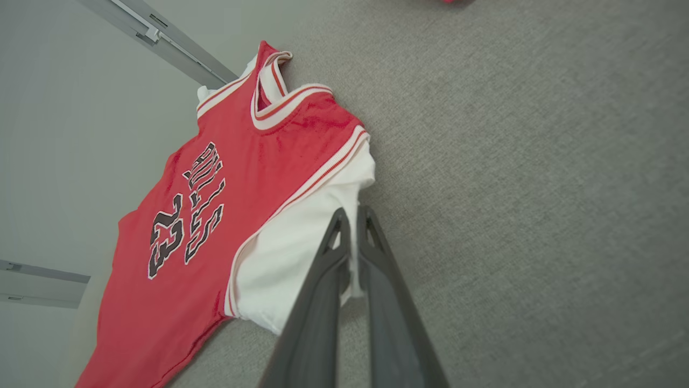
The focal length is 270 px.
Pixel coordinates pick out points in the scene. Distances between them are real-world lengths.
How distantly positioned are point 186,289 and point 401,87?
245 millimetres

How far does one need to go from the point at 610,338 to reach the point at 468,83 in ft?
0.453

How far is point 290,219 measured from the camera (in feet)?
0.517

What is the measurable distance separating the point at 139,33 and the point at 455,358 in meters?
0.777

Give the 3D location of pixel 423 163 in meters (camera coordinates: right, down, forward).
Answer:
(0.047, -0.017, 0.155)

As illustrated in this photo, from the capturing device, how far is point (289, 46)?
335mm

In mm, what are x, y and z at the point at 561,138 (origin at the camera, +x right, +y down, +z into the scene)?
(102, -26, 122)

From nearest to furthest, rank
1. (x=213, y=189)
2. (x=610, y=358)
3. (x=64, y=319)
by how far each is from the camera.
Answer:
(x=610, y=358), (x=213, y=189), (x=64, y=319)

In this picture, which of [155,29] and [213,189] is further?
[155,29]

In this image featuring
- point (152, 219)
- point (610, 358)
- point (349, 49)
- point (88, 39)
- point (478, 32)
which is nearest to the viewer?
point (610, 358)

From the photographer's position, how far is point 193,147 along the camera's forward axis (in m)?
0.365

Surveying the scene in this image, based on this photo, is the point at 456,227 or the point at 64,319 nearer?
the point at 456,227

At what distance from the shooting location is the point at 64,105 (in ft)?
1.965

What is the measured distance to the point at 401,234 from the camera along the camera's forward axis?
0.150 metres

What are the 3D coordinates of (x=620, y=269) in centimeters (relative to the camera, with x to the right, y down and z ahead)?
(10.9, 3.0, 9.9)

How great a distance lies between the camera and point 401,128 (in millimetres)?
172

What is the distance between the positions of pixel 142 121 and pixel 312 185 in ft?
2.438

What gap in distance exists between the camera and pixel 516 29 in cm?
15.1

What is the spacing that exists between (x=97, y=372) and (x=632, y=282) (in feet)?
1.491

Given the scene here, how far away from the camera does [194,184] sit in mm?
309

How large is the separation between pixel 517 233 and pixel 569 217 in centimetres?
2.1

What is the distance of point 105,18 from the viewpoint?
0.516m

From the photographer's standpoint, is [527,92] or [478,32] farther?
[478,32]
